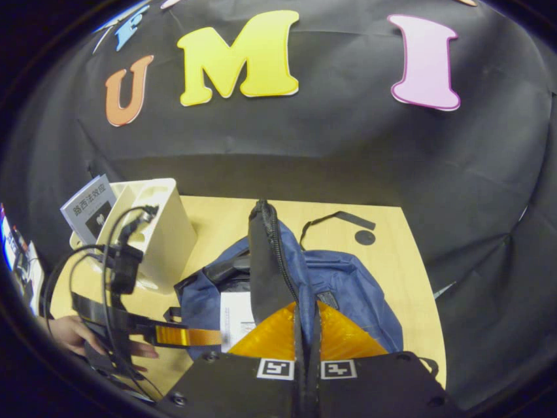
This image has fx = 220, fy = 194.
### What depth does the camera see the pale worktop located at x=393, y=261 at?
about 48 cm

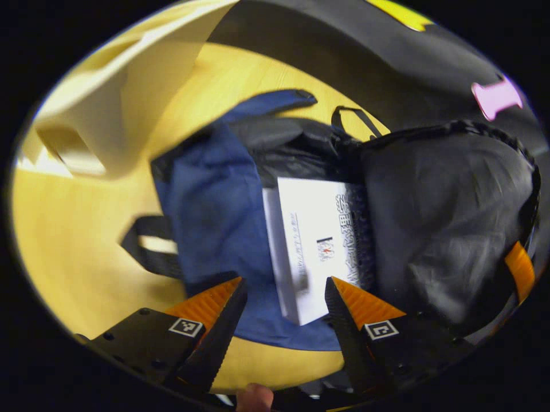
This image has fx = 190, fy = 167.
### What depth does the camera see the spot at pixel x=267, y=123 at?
about 17 cm

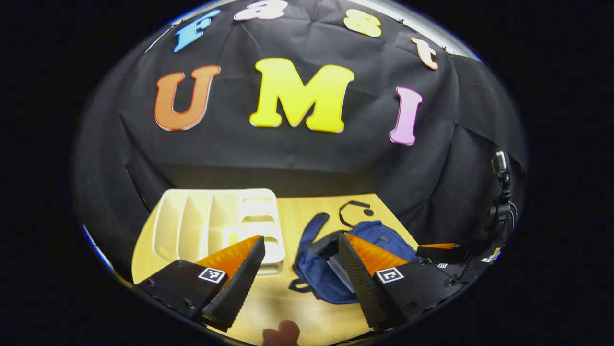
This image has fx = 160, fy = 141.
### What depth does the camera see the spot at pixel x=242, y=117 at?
about 43 cm

